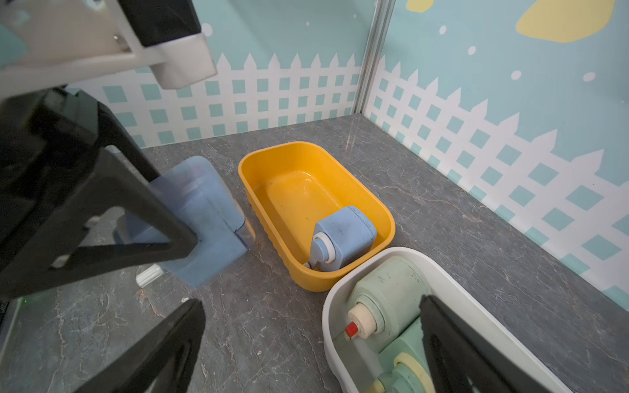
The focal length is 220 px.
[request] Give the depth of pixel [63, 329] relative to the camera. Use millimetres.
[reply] 231 millimetres.
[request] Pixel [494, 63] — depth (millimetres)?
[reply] 418 millimetres.
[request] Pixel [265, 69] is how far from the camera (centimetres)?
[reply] 53.6 centimetres.
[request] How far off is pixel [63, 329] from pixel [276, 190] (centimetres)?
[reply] 29.8 centimetres.
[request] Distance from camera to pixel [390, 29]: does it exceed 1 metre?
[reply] No.
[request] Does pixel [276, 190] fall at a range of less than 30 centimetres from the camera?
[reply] No.
